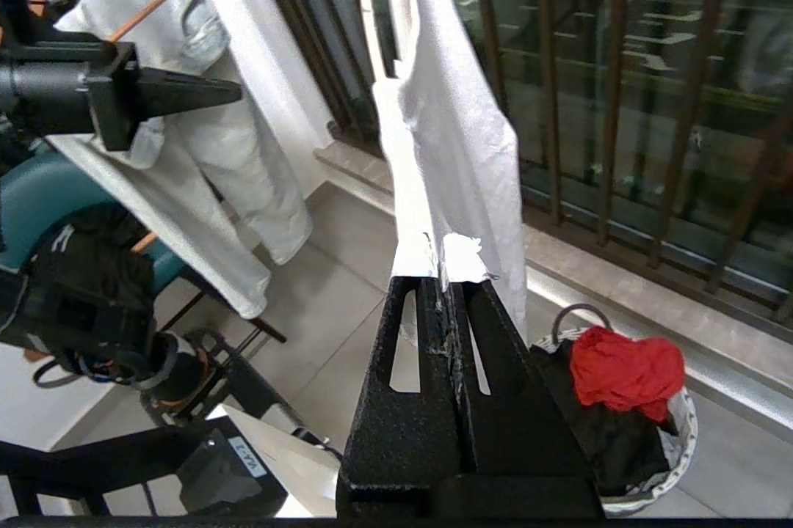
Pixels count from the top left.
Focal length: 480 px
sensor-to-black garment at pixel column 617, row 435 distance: 901 millimeters.
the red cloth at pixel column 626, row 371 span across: 139 millimeters.
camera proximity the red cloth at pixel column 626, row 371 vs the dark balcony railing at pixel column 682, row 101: The dark balcony railing.
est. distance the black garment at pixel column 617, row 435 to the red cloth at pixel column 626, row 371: 121 millimeters.
